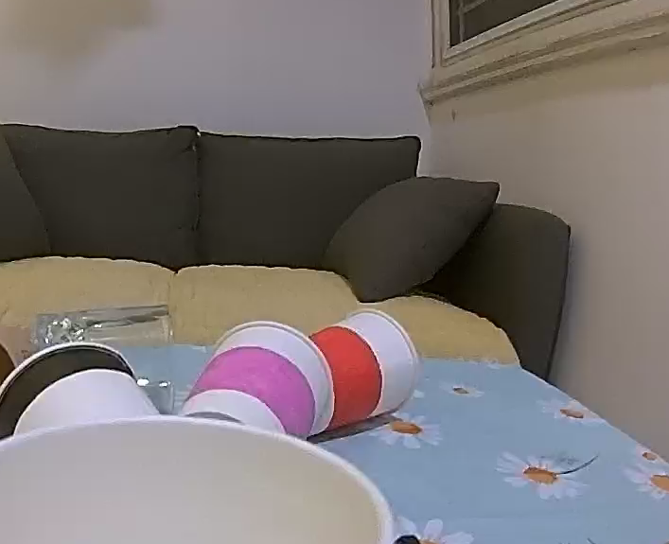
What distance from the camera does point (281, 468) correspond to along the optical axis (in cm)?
11.1

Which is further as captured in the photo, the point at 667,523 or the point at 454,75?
the point at 454,75

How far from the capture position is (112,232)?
48.72 inches

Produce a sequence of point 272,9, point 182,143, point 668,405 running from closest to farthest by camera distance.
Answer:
point 668,405
point 182,143
point 272,9

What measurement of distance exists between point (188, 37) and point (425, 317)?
0.987 meters

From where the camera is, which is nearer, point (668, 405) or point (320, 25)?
point (668, 405)

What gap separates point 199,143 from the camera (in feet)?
4.443

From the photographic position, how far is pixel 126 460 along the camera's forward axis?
0.357 ft

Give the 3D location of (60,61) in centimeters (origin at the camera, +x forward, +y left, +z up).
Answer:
(137.0, 68.2, 59.8)

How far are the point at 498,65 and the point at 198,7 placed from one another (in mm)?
779

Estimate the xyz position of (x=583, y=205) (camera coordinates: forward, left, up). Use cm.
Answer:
(93.8, -43.3, 13.0)

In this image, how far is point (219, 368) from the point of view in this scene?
274 millimetres

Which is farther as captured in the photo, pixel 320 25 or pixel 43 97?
pixel 320 25

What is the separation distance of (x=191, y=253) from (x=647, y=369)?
3.240ft

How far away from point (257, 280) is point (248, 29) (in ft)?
2.534

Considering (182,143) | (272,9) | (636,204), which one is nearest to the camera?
(636,204)

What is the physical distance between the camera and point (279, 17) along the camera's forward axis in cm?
148.0

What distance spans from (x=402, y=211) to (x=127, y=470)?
1.037 m

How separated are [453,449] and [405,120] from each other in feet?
4.395

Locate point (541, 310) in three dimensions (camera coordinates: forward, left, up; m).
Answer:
(0.954, -0.358, -0.050)

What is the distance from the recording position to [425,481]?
0.306m

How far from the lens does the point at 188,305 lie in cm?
90.7

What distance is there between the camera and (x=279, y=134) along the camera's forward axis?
4.948ft
